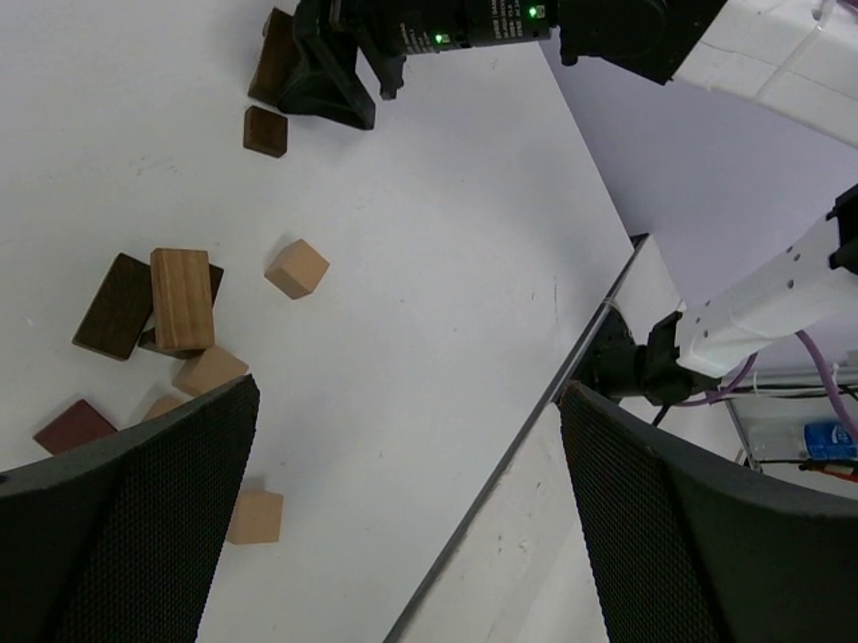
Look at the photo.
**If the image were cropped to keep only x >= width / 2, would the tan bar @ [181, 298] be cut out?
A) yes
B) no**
A)

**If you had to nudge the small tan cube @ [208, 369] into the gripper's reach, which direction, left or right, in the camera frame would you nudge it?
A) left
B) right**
B)

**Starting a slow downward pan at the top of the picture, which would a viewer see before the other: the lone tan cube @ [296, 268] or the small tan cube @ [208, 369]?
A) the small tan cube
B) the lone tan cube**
B)

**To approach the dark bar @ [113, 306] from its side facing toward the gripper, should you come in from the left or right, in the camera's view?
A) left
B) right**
B)

